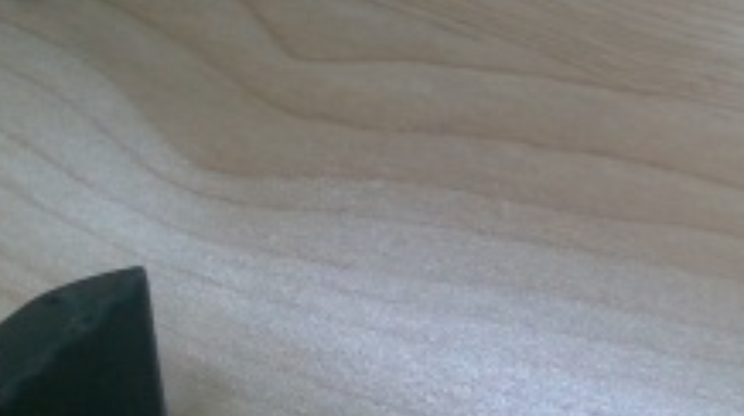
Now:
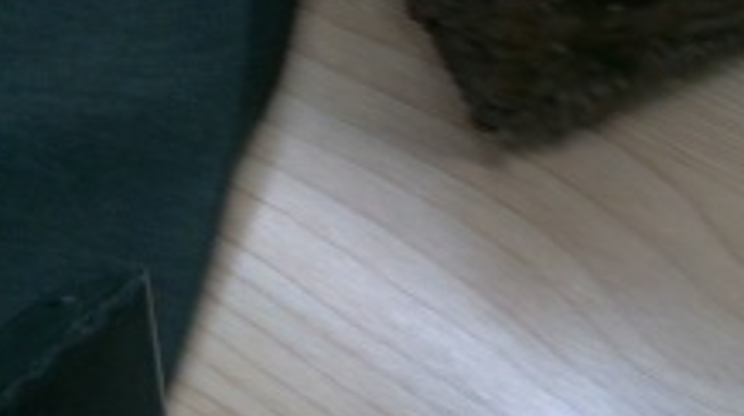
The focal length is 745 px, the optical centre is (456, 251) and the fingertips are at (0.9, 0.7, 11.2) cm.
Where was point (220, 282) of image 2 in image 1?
out of view
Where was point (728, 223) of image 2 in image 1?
[283, 18]
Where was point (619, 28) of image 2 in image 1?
out of view
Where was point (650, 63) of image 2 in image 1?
out of view
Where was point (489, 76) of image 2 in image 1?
out of view
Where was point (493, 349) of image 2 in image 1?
out of view
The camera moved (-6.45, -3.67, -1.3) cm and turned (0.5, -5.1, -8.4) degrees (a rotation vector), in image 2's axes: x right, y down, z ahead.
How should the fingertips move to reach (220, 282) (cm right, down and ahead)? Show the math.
Same point in image 1: out of view, so can't triangulate
Depth by eye ~ 14.0 cm
Right of the camera = (x - centre x) * depth / focal length = (220 - 456) * 14.0 / 745 = -4.4 cm
Down from the camera = (y - centre y) * depth / focal length = (282 - 251) * 14.0 / 745 = 0.6 cm
Offset = (right, down, depth) - fingertips = (-4.4, 0.6, 14.0) - (0.9, 0.7, 11.2) = (-5.3, -0.1, 2.8) cm
If I closed now, would that point be between the fingertips? no
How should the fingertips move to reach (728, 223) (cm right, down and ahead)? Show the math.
Same point in image 1: (283, 18)
Lens distortion: small
Without the rotation = (283, 18) rotated by (-0.5, 5.1, 8.4) degrees = (386, 11)
Parallax in x = 386 - 728 = -342 px
Pixels from centre = 386 - 456 = -70 px
Depth = (focal length * move right - pixels from centre * move ahead) / parallax = (745 * (-6.45) - (-70) * (-1.3)) / (-342) = (-4805.25 - 91) / (-342) = -4896.25 / (-342) = 14.3 cm
Right of the camera = (x - centre x) * depth / focal length = (728 - 456) * 14.3 / 745 = 5.2 cm
Down from the camera = (y - centre y) * depth / focal length = (223 - 251) * 14.3 / 745 = -0.5 cm
Offset = (right, down, depth) - fingertips = (5.2, -0.5, 14.3) - (0.9, 0.7, 11.2) = (4.3, -1.2, 3.1) cm
If I closed now, would that point be between the fingertips? no
